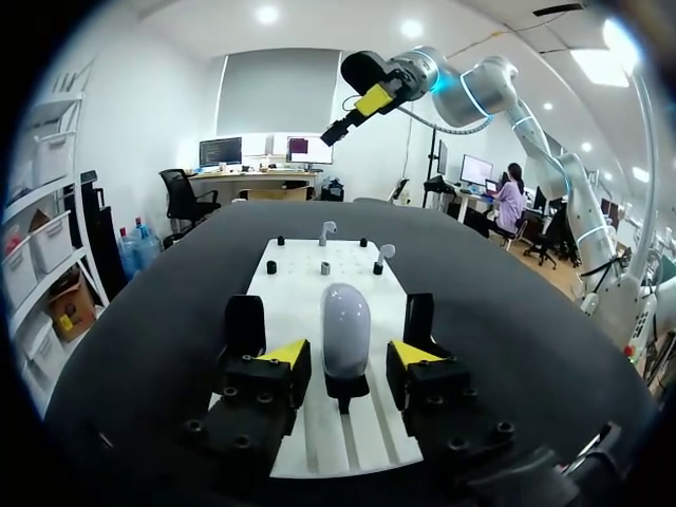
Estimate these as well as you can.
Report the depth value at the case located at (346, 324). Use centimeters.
Looks like 9.8 centimeters.
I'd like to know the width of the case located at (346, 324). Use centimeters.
Probably around 2.2 centimeters.
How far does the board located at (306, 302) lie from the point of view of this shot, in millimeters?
The camera is 198 millimeters from the board located at (306, 302).
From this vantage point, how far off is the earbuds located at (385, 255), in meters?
I'd estimate 0.250 meters.
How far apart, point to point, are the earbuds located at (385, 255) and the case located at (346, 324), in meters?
Best guess: 0.161 meters.
